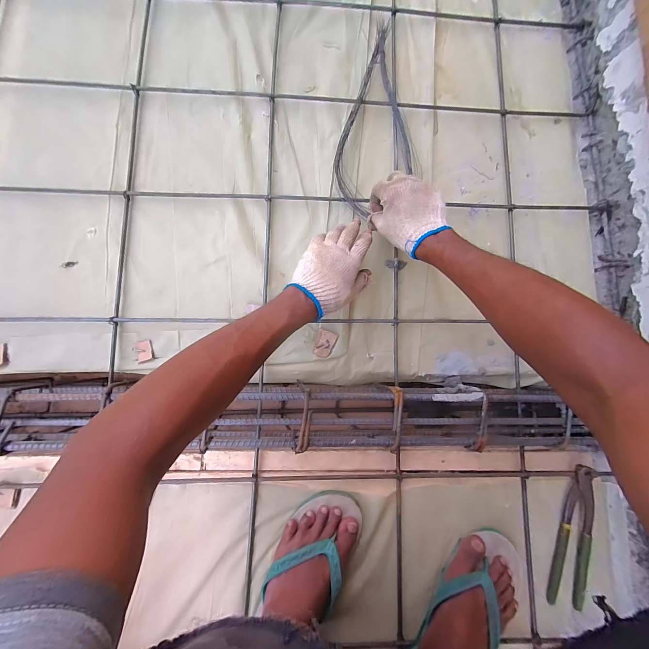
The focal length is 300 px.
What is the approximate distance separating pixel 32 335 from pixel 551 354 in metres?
0.73

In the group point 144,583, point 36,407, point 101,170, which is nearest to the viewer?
point 144,583

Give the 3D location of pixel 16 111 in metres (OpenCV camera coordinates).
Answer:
(-0.550, -0.381, 0.532)

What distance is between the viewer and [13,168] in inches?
20.85

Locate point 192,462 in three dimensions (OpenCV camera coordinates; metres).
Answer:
(-0.218, 0.228, 0.492)

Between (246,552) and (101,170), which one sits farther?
(101,170)

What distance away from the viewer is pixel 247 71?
56.2cm

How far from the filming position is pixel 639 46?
17.05 inches

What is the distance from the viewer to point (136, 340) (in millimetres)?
511

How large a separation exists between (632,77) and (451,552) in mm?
788

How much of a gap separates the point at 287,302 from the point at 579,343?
11.49 inches

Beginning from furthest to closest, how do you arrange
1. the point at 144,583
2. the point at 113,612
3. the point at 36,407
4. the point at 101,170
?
the point at 36,407, the point at 101,170, the point at 144,583, the point at 113,612

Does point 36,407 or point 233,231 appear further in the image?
point 36,407

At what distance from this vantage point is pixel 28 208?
0.50 m

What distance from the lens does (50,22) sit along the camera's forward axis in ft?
1.81

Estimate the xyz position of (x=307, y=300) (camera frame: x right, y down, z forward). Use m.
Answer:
(-0.022, -0.031, 0.395)

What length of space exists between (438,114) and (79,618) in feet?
2.53

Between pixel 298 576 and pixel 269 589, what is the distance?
48 millimetres

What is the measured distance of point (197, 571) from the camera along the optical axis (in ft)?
1.51

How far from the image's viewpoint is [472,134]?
0.57 metres

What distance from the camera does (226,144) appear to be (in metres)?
0.55

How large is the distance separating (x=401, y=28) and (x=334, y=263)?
53.5 centimetres

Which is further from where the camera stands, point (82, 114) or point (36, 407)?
point (36, 407)
